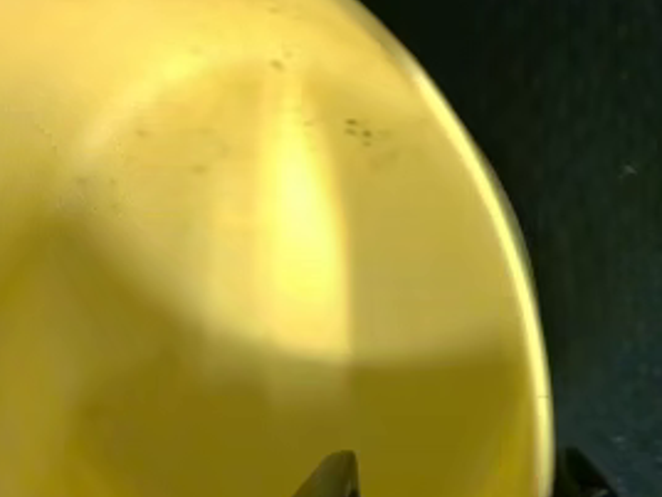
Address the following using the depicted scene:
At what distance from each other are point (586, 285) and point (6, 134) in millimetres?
97

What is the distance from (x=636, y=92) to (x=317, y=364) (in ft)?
0.22

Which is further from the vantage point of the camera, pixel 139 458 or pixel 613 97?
pixel 139 458

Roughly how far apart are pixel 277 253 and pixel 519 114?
0.04 m

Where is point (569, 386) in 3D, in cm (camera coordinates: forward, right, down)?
(12.3, 3.8, 2.2)

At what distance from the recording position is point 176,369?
14.5 cm

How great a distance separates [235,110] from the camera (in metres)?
0.13

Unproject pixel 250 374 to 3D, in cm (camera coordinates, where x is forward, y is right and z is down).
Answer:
(13.9, -1.3, 2.1)

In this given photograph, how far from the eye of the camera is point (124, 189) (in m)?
0.14

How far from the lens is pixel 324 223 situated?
0.13 meters

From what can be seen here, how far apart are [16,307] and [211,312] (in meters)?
0.04

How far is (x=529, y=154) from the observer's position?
0.397 feet

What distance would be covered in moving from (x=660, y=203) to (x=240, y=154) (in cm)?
6.7

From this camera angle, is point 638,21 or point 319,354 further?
point 319,354

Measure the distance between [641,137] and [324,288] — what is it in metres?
0.06

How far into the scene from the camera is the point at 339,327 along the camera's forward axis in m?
0.13

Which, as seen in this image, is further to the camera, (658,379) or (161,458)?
(161,458)

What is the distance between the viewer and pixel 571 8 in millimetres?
115

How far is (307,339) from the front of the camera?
13.3 cm

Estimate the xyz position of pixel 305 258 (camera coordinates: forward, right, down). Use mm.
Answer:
(132, -4, 1)

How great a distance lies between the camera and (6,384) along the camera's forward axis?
0.493 ft
